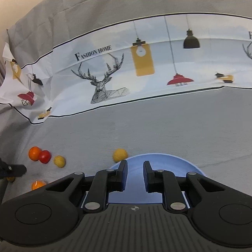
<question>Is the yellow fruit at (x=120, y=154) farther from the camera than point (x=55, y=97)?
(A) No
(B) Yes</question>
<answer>A</answer>
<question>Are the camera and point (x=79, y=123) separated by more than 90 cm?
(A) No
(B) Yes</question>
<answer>A</answer>
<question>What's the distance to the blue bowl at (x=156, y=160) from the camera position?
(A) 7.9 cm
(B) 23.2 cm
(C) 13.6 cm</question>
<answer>B</answer>
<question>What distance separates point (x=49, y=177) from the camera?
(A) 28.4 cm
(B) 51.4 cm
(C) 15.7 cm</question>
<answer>A</answer>
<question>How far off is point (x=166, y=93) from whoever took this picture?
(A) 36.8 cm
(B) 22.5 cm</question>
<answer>A</answer>
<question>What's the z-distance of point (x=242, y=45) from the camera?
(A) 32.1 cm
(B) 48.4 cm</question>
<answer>A</answer>
